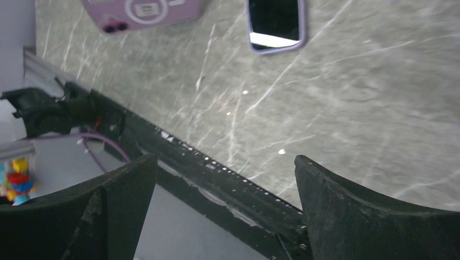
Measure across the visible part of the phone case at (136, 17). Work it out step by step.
Actual size ≈ 14.8 cm
Edge pixels: (90, 17), (198, 17)
Size in pixels = 198 − 90 = 108 px
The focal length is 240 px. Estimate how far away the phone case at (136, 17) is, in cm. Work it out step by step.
Distance = focal length × actual size / size in pixels = 240 × 14.8 / 108 = 32.9 cm
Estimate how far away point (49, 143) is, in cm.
66.9
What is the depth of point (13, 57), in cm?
61.0
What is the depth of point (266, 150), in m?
0.369
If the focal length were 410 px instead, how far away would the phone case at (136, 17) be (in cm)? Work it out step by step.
Distance = focal length × actual size / size in pixels = 410 × 14.8 / 108 = 56.2 cm
